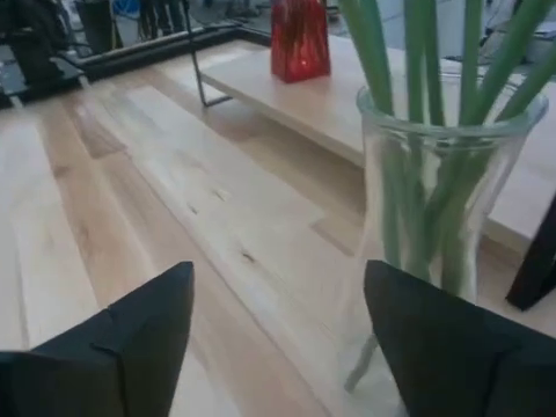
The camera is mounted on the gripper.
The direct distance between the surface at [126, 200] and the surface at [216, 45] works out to 49.5 cm.
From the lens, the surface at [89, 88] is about 59.1 cm away.
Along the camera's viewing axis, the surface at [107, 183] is 35.4 cm out.
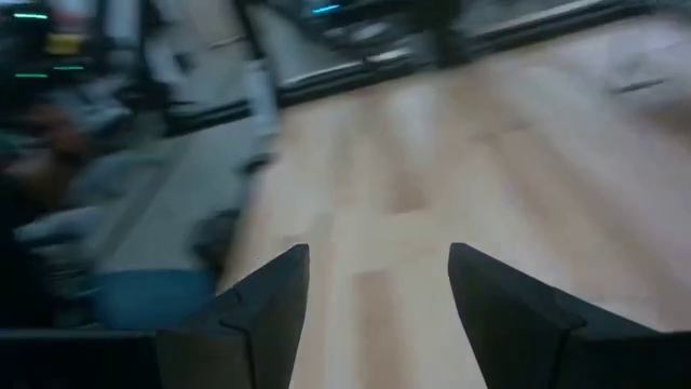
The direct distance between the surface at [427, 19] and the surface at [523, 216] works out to 47.8 cm.
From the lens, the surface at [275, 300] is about 7.1 cm away.
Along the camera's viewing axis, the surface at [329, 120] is 63.9 cm out.
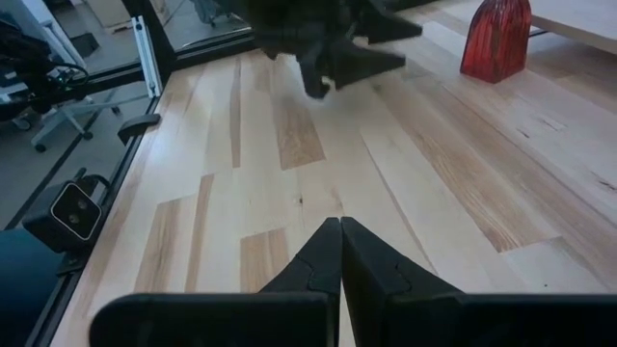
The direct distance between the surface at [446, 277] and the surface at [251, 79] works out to 42.4 cm.
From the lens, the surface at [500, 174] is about 25.7 cm away.
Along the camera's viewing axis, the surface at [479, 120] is 31.5 cm out.
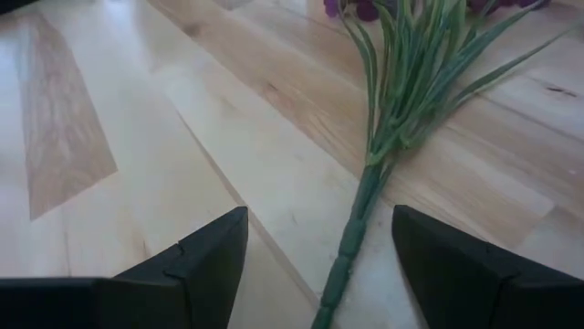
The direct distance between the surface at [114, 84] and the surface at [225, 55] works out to 8.5 cm.
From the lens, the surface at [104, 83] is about 22.0 cm away.
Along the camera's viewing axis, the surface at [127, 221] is 13.6 cm out.
